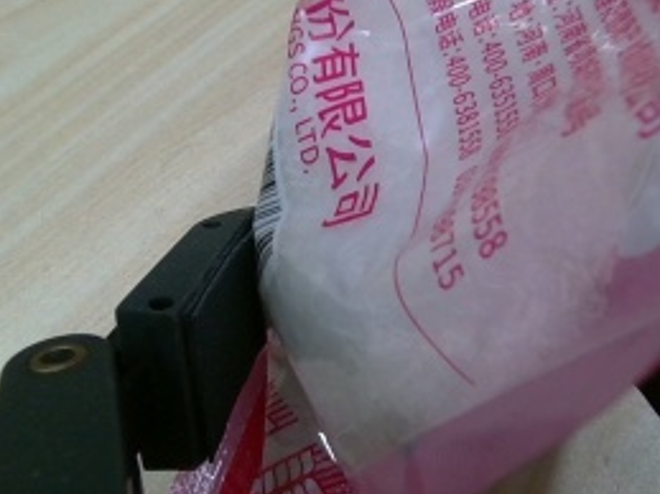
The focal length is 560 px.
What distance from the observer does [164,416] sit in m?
0.066

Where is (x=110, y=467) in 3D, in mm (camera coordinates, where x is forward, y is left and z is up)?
(47, 18, -18)

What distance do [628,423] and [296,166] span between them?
82mm

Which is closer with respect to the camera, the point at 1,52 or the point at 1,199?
the point at 1,199

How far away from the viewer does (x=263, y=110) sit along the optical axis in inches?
5.73

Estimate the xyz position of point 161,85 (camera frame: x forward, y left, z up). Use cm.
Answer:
(15.1, 4.3, 4.2)

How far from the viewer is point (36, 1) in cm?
16.9

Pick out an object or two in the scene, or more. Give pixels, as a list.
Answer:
- packet (521, 174)

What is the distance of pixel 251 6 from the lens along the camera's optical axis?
166 millimetres

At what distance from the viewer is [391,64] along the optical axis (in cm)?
7.3

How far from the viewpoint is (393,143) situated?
7.1cm

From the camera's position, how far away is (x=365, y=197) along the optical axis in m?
0.071

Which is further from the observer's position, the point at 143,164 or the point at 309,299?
the point at 143,164

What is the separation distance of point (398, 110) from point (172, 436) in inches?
1.91

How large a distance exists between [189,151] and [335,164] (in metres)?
0.075

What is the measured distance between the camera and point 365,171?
72 mm

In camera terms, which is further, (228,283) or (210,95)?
(210,95)
